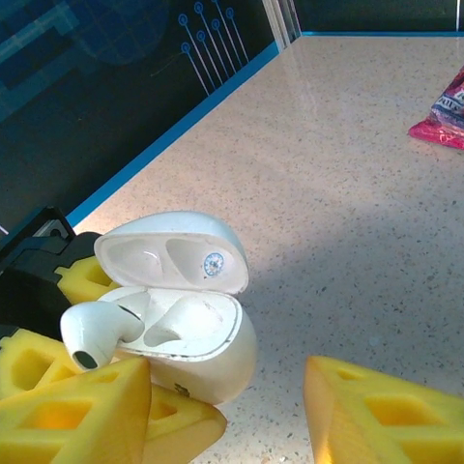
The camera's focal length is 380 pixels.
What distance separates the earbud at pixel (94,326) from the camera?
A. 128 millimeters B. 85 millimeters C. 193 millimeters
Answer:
B
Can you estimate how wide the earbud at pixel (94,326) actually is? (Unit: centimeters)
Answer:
1.7 centimeters
